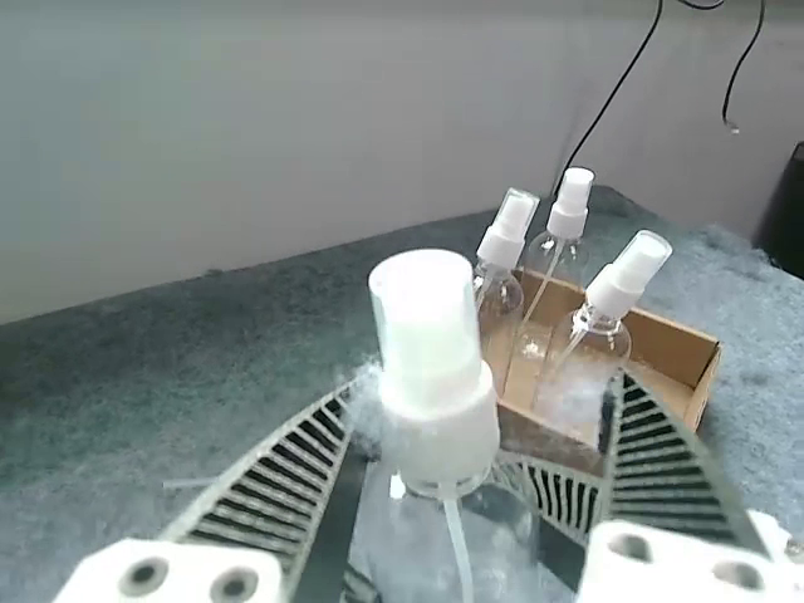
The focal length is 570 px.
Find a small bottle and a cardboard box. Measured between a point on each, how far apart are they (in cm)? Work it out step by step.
Small bottle: at (591, 342), depth ~ 29.4 cm
Cardboard box: at (673, 361), depth ~ 40.6 cm
Gap across the image ~ 9.8 cm
Depth gap = 40.6 - 29.4 = 11.2 cm
Total distance = sqrt(gap across the image**2 + depth gap**2) = sqrt(9.8**2 + 11.2**2) = 14.9 cm
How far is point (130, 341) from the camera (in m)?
0.409
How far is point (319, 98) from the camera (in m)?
0.461
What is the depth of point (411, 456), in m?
0.112
